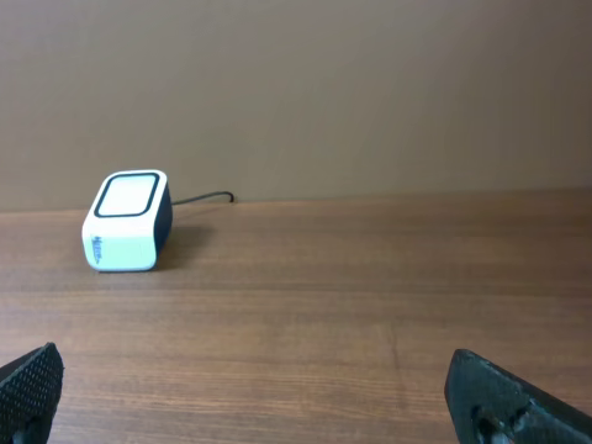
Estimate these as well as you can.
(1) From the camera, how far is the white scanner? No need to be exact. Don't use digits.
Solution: Forty-five centimetres
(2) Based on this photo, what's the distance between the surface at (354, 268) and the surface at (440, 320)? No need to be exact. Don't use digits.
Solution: Eleven centimetres
